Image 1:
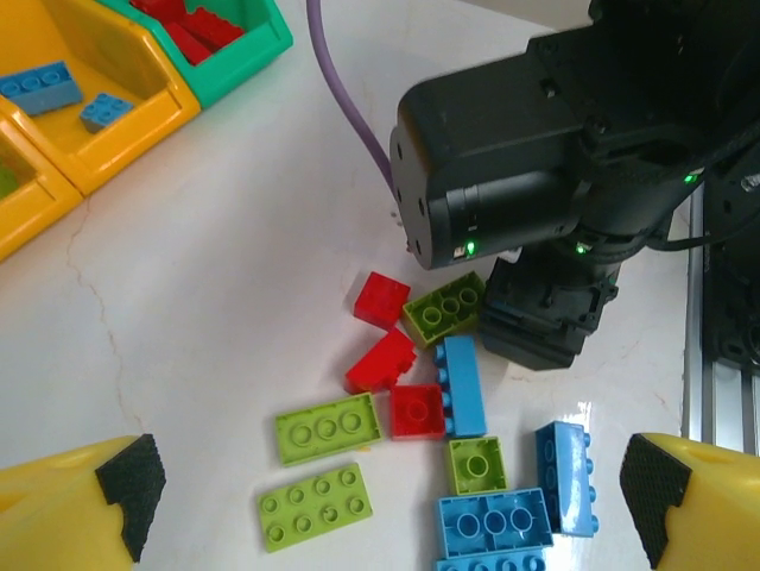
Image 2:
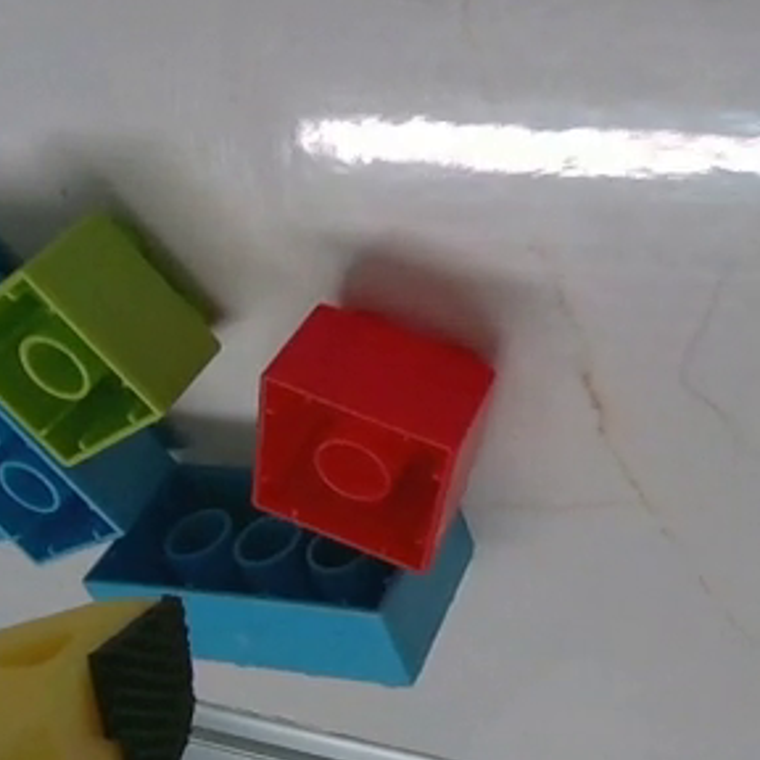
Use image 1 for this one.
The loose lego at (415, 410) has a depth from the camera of 297 mm.
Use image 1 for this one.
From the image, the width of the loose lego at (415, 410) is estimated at 35 mm.
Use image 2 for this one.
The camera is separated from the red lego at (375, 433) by 160 mm.
